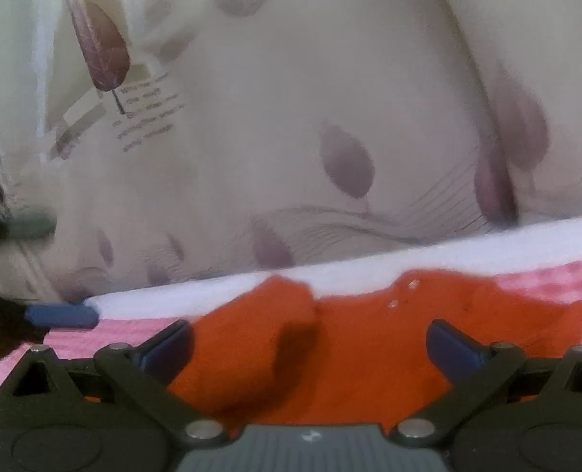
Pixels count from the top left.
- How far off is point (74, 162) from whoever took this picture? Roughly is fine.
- 22 inches
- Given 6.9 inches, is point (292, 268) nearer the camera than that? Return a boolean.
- false
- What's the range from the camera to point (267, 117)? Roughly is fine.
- 15 inches
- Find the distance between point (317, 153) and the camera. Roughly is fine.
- 14 inches
